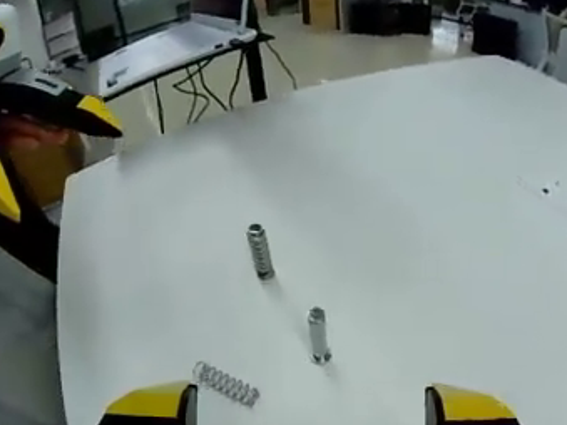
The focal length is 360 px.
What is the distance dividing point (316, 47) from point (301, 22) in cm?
147.5

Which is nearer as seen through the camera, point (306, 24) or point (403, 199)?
point (403, 199)

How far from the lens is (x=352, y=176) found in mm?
433

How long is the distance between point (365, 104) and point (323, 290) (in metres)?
0.42

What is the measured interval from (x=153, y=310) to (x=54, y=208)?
2.18 metres

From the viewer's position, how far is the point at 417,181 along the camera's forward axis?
1.350 ft

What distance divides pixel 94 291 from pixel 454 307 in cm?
35.2

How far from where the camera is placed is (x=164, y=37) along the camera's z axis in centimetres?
65.7

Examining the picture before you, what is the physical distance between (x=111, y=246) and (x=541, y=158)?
608 mm

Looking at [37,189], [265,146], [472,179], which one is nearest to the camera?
[472,179]

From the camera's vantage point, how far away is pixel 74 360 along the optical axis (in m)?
0.27

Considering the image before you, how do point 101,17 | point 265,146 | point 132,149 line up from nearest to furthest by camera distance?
point 265,146 → point 132,149 → point 101,17

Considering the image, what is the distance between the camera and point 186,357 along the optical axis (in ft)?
0.87

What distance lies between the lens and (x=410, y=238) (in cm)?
33.7

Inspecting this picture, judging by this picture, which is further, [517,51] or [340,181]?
[517,51]

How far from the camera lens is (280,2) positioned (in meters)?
5.27

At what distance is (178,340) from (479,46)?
191.31 inches

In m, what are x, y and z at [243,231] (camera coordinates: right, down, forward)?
(-0.043, 0.020, 0.377)

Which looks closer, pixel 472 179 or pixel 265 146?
pixel 472 179

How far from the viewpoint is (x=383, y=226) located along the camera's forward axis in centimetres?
35.5

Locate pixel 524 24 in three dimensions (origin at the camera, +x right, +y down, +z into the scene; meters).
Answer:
(2.870, -2.379, 3.135)

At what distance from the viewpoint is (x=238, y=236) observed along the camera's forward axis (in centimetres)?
37.1

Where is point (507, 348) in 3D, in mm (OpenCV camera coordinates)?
(178, 107, 226)
